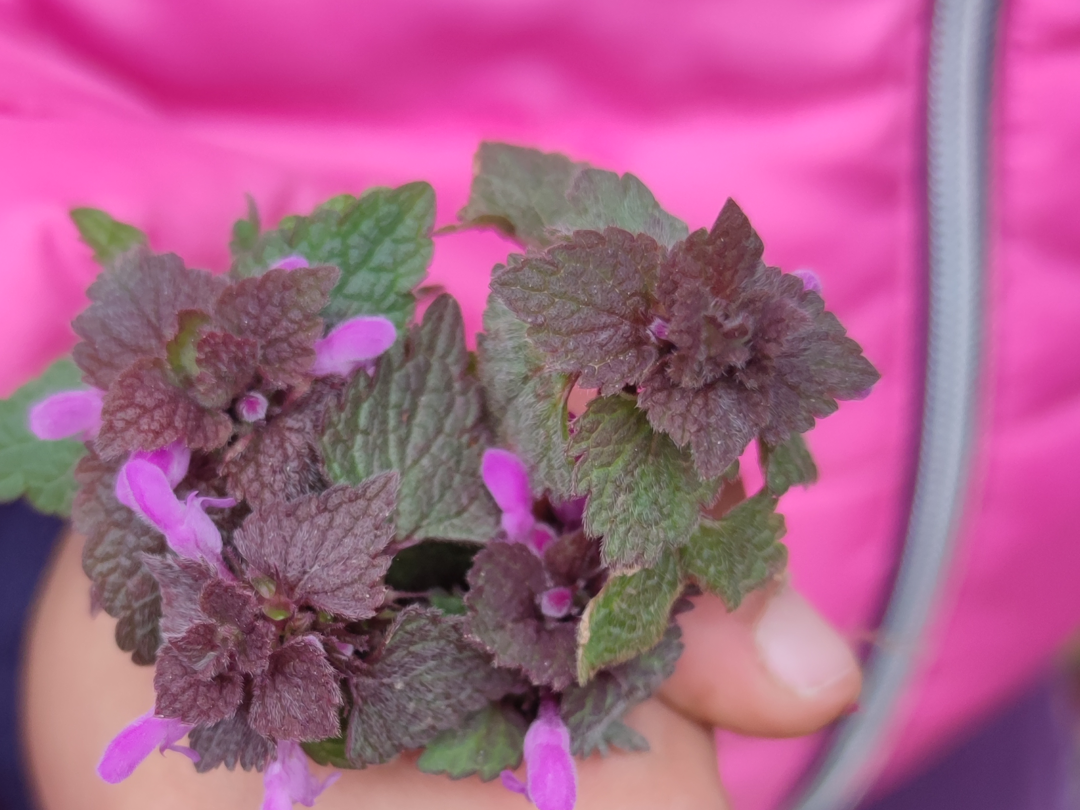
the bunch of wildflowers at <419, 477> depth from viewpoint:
22.9 centimetres
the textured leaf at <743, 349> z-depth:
21.9 centimetres
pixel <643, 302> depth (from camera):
21.9 centimetres
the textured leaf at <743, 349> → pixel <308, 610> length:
4.5 centimetres
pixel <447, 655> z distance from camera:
23.2 centimetres
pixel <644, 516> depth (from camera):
22.0 centimetres
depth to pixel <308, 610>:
22.6 centimetres
